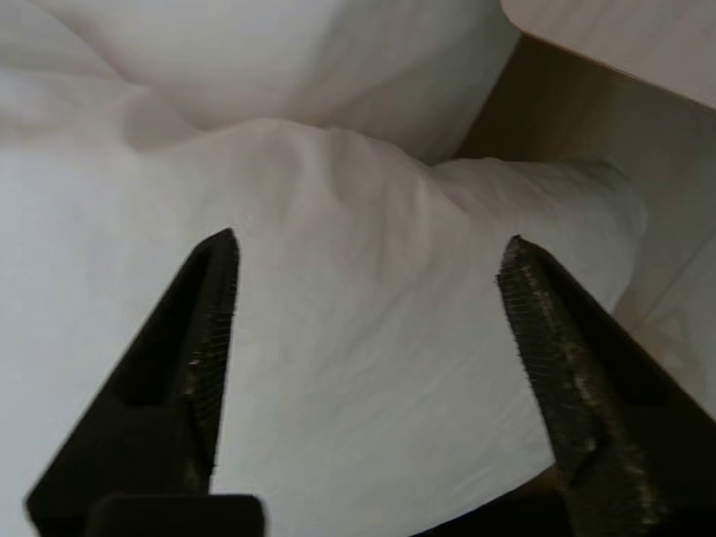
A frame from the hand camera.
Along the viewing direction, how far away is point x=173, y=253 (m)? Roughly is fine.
0.18 m
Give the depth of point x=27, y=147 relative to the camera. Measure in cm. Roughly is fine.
16 cm
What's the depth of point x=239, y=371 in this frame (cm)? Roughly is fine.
22 cm
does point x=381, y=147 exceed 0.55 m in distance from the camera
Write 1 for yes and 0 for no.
0
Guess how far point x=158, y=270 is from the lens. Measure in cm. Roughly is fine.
18 cm
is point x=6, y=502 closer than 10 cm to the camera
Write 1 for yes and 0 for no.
0
